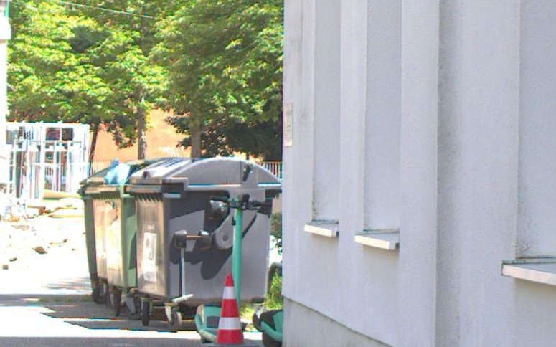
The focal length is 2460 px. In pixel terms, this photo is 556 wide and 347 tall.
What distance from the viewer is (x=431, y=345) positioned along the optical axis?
1126cm

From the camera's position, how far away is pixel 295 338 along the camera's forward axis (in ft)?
59.4

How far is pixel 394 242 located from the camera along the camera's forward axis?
13.0m

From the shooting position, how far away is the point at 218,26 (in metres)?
69.8

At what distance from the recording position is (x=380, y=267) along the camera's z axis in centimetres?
1340

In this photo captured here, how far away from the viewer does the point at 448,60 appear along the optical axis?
10.9 meters

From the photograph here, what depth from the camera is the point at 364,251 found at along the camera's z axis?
45.6ft
